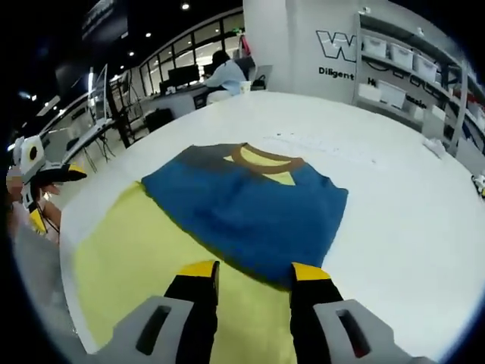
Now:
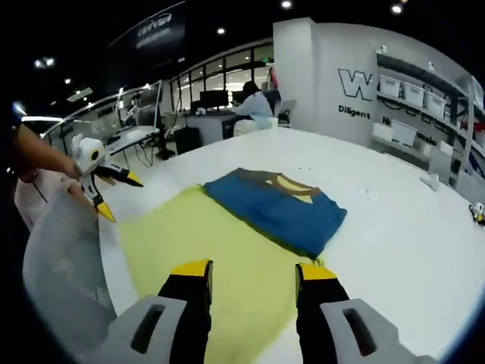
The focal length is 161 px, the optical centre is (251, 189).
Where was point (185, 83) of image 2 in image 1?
[154, 67]
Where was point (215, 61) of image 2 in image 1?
[183, 38]
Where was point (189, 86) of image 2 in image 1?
[158, 68]
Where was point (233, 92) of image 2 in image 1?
[203, 66]
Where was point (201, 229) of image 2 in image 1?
[137, 248]
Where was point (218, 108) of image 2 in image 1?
[189, 84]
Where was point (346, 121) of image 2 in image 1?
[328, 83]
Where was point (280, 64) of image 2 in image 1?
[252, 31]
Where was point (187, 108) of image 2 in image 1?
[158, 90]
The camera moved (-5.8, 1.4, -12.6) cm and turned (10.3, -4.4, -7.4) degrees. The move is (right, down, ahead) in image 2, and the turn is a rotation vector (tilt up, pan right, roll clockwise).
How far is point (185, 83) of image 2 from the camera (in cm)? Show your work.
Match in image 1: (154, 67)
Lens distortion: too large to triangulate
Estimated depth: about 471.4 cm
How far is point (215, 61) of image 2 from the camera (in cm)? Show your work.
Match in image 1: (183, 38)
Lens distortion: too large to triangulate
Estimated depth: about 354.3 cm
